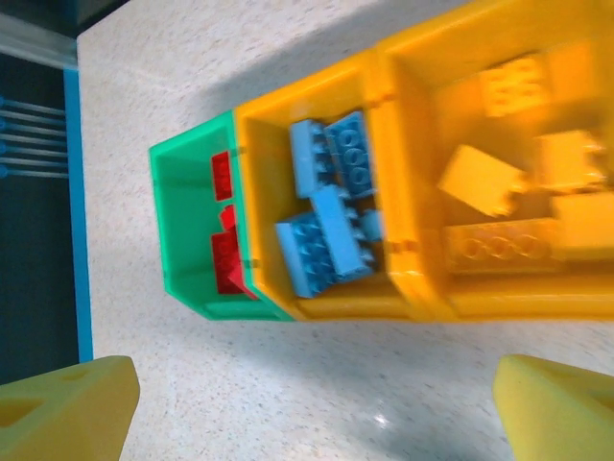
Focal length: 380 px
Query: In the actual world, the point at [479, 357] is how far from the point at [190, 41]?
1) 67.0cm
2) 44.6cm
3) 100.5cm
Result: 2
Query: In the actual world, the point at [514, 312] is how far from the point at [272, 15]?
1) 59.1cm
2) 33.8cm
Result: 2
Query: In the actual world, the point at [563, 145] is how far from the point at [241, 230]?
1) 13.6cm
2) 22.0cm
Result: 2
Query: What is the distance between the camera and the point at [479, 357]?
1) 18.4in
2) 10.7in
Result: 2
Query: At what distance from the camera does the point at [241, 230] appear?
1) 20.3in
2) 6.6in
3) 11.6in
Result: 3
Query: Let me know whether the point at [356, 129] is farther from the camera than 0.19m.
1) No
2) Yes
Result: 2
